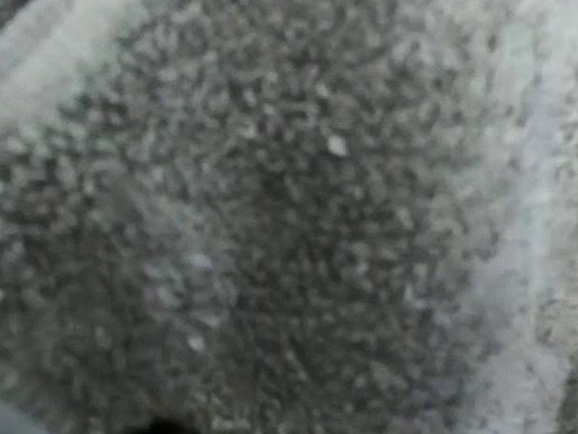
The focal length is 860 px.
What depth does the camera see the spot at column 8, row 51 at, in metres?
0.122 meters
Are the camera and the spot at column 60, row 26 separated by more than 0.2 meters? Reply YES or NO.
NO
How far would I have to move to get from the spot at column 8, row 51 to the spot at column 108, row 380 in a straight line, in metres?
0.053 meters
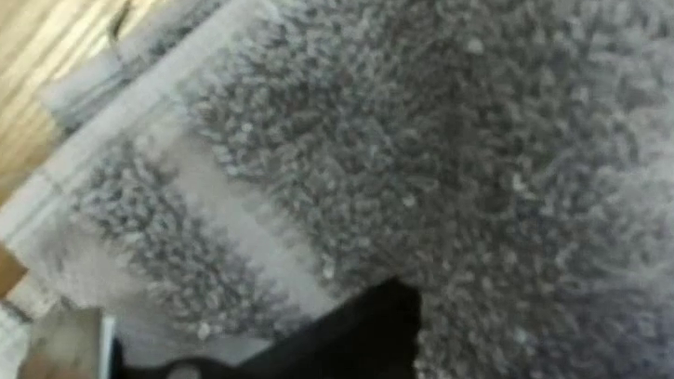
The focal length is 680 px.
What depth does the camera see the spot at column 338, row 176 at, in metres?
0.136 meters
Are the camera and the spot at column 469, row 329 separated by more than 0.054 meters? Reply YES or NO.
YES
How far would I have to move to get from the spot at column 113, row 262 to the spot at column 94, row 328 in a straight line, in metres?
0.036 meters
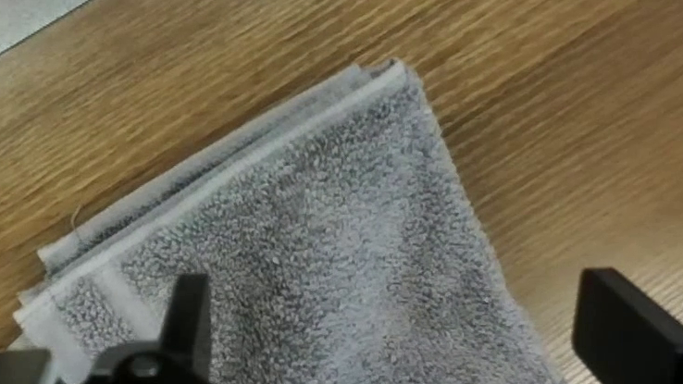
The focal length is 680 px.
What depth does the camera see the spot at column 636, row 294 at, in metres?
0.149 meters
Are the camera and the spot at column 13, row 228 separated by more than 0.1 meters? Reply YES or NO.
YES
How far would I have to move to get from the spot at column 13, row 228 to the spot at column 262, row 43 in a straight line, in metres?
0.113 meters
